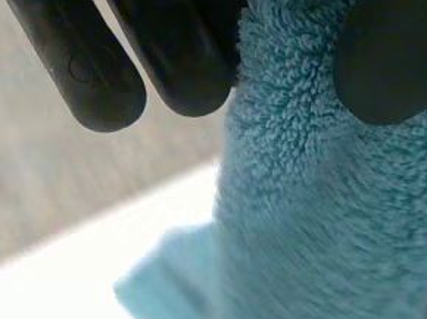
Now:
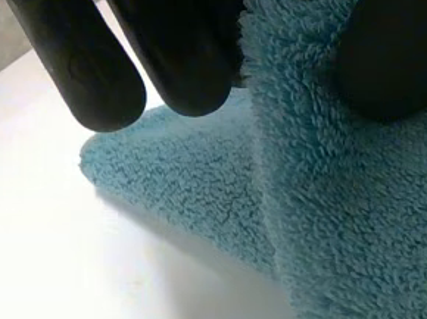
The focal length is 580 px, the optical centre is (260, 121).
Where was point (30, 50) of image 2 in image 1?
[82, 222]
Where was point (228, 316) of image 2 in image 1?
out of view
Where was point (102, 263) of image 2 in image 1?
out of view
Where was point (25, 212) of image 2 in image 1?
out of view
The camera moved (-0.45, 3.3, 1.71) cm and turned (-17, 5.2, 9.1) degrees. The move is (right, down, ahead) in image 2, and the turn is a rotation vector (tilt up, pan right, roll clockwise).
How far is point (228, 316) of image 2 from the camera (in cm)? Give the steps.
In image 1: out of view, so can't triangulate
Depth ≈ 20.1 cm
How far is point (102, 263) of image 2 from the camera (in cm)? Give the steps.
In image 1: out of view, so can't triangulate
Depth ≈ 26.3 cm
